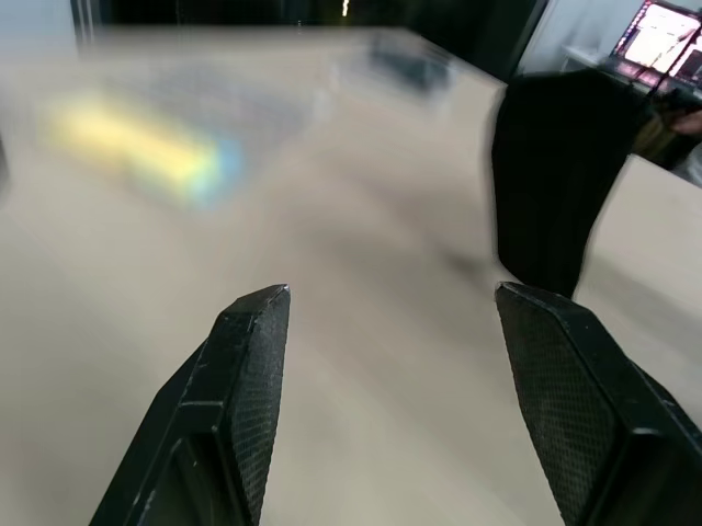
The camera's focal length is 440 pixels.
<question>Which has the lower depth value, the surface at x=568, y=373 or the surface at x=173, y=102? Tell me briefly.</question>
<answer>The surface at x=568, y=373 sits closer.</answer>
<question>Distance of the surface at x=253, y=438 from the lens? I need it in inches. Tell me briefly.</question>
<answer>That's 2.7in.</answer>
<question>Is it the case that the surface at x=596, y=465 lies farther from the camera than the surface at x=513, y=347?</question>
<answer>nope</answer>
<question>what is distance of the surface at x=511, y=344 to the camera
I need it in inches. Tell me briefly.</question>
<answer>Somewhere near 3.8in.</answer>
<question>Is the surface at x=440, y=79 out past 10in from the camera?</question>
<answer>yep</answer>
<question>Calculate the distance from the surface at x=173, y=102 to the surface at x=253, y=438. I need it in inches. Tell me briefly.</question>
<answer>Estimated: 15.4in.</answer>
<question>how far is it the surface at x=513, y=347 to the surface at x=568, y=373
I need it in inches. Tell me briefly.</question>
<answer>Looks like 1.0in.</answer>
